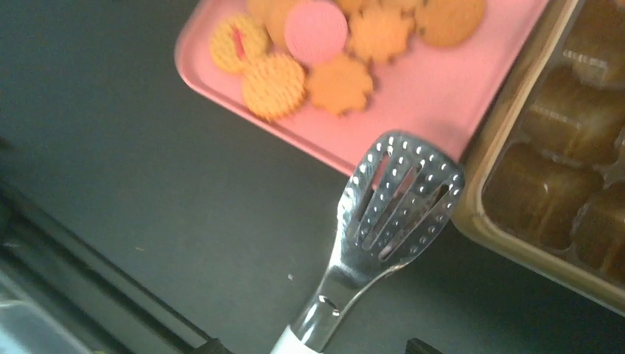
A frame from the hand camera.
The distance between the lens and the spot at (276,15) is 0.222 m.
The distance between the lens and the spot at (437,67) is 0.211 m.
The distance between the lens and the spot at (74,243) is 0.250 m.
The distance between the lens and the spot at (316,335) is 0.151 m.
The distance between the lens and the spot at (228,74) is 0.242 m.
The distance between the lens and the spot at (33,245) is 0.258 m.
